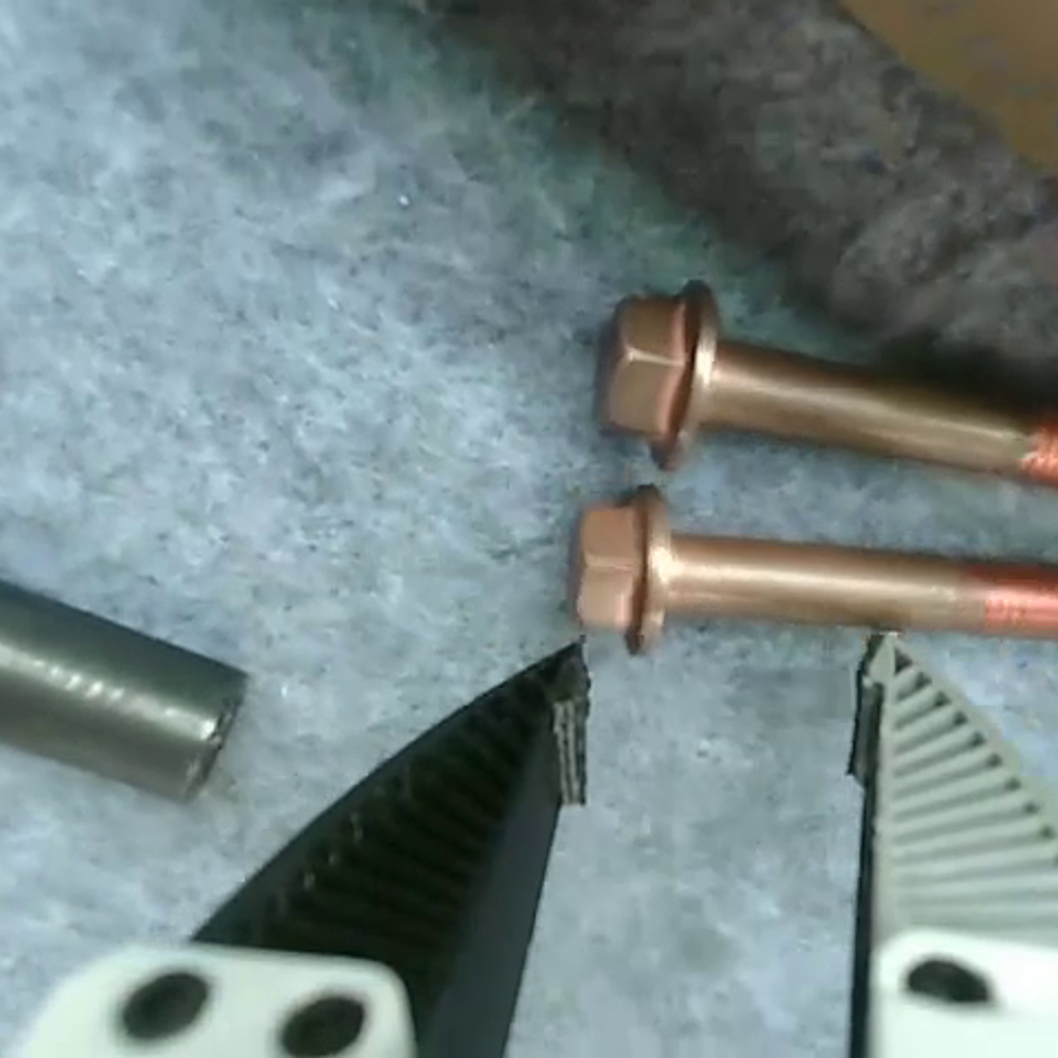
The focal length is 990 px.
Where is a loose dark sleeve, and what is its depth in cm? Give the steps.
Location: (78, 682)
Edge pixels: (47, 756), (99, 618)
Size in pixels = sqrt((99 - 47)^2 + (756 - 618)^2) = 147 px
Actual size ≈ 1.7 cm
Distance from the camera = focal length * actual size / size in pixels = 990 * 1.7 / 147 = 11.4 cm
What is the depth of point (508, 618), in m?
0.128
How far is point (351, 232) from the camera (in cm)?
11.0
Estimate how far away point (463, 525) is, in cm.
12.3
